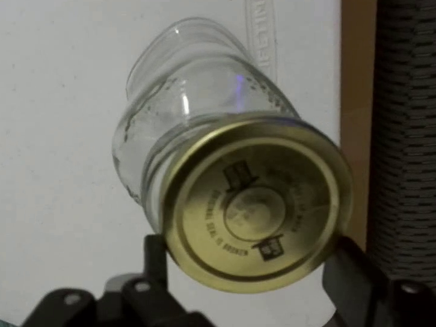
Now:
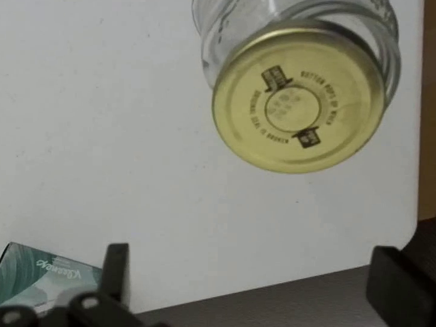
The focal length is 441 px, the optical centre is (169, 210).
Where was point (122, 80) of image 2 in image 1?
[35, 127]
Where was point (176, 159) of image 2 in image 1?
[91, 214]
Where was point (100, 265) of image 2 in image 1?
[5, 318]
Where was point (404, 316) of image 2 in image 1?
on the gripper
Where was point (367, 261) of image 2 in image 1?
out of view
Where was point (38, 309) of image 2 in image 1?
out of view
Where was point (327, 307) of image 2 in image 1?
out of view
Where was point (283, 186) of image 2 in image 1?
hidden
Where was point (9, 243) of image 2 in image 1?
out of view
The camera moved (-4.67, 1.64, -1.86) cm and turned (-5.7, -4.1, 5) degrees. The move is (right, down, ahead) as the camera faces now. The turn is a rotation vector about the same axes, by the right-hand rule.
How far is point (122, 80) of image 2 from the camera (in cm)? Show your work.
In image 1: (35, 127)
Lens distortion: small
Corrected for the turn = (35, 127) rotated by (5.7, 4.1, -5) degrees = (58, 94)
Parallax in x = 58 - 122 = -64 px
Pixels from centre = 58 - 169 = -111 px
Depth = (focal length × move right - pixels from centre × move ahead) / parallax = (441 × (-4.67) - (-111) × (-1.86)) / (-64) = (-2059.47 - 206.46) / (-64) = -2265.93 / (-64) = 35.4 cm
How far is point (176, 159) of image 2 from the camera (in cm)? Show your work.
In image 1: (91, 214)
Lens distortion: small
Corrected for the turn = (91, 214) rotated by (5.7, 4.1, -5) degrees = (122, 176)
Parallax in x = 122 - 176 = -54 px
Pixels from centre = 122 - 169 = -47 px
Depth = (focal length × move right - pixels from centre × move ahead) / parallax = (441 × (-4.67) - (-47) × (-1.86)) / (-54) = (-2059.47 - 87.42) / (-54) = -2146.89 / (-54) = 39.8 cm
